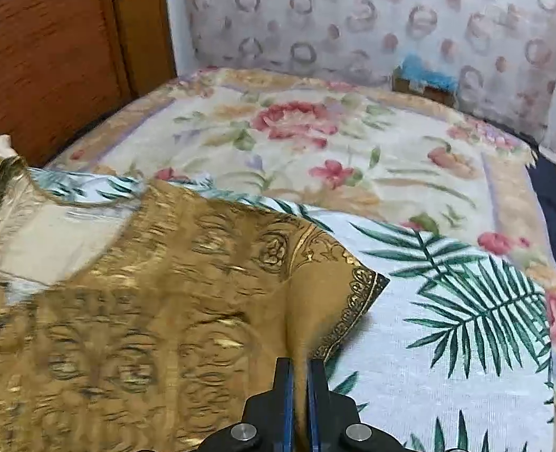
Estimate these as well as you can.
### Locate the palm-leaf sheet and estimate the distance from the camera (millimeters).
(460, 328), 191 millimetres

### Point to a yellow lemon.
not visible

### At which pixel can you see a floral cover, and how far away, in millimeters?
(312, 138), 888 millimetres

